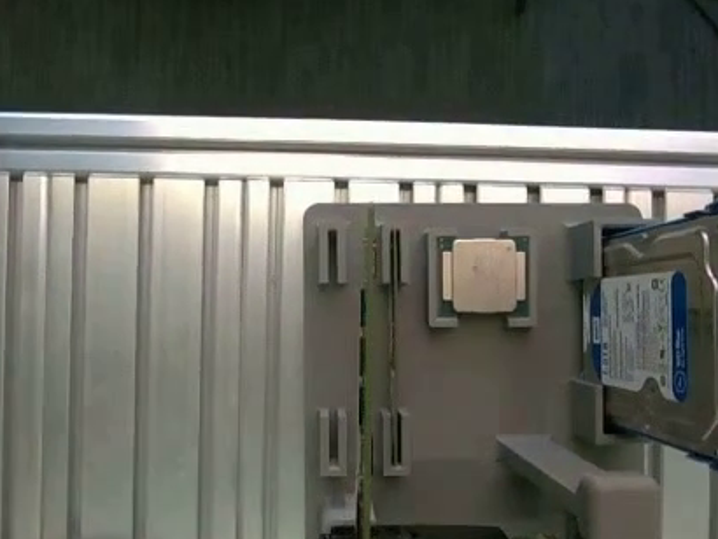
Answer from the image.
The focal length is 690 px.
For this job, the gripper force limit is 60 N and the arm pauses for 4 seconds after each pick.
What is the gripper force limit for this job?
60 N

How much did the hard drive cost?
I can't tell the hard drive's price from the photo.

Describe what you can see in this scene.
A grey fixture sits on a grooved silver metal surface and holds computer parts. A square processor with a metal lid sits in a holder near the top, a hard drive with a blue and white label is at the right, and a thin board stands on edge at the left. The area beyond the metal surface is dark.

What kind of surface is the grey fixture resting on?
A ribbed, silver metal surface

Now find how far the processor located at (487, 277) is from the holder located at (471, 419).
Estimated: 86 mm.

